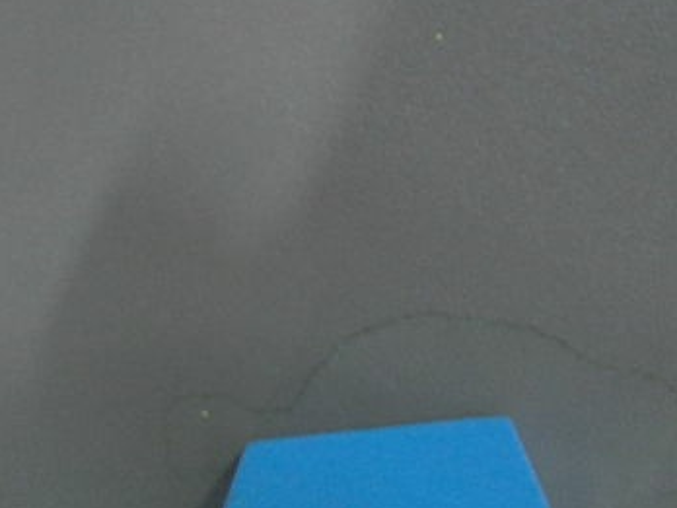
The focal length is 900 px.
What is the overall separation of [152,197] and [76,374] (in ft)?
0.127

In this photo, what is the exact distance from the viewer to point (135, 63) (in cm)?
16.7

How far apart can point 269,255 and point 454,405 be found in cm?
4.6

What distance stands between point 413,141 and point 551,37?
3.1 centimetres

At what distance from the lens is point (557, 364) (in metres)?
0.175

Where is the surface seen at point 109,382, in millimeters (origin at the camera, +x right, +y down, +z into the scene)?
(-45, 25, 178)

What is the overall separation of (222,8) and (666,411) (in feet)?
0.375

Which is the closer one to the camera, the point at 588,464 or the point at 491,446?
the point at 491,446

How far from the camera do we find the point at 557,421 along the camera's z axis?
177mm

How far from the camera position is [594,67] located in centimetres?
16.6

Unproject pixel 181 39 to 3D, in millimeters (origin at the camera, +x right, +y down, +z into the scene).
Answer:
(-29, -40, 166)

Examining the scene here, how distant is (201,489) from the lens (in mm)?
181

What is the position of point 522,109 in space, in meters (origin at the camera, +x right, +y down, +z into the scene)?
(0.034, -0.027, 0.167)

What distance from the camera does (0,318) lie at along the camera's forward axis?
6.92 inches

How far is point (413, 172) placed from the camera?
17.0 centimetres

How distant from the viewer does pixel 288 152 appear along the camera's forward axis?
169mm

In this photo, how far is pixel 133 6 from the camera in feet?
0.542

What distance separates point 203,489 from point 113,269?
0.047 m
